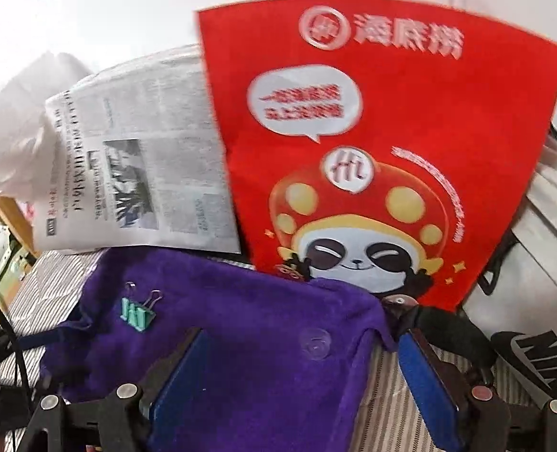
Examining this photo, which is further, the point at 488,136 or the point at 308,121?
the point at 308,121

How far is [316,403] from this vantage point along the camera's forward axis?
21.7 cm

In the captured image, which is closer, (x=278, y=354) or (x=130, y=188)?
(x=278, y=354)

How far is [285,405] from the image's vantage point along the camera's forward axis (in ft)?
0.716

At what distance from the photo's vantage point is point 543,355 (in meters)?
0.144

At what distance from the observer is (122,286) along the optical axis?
333 millimetres

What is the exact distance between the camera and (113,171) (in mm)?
286

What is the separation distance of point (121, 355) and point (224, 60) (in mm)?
300

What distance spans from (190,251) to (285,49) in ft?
0.780

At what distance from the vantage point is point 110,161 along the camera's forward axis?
0.279 meters

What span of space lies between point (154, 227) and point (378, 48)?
0.900 ft

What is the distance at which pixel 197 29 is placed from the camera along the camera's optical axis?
0.161 meters

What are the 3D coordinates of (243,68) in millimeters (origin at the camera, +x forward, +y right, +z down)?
(174, -25, -105)

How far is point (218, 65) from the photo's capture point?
177 millimetres

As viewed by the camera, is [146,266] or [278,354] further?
[146,266]

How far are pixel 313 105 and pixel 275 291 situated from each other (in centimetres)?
17.6

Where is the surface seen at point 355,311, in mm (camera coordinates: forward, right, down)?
(244, 67, 75)

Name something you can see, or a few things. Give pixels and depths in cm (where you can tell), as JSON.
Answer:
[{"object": "clear suction cup", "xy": [316, 343]}, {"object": "red panda bag", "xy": [375, 159], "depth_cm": 18.4}]
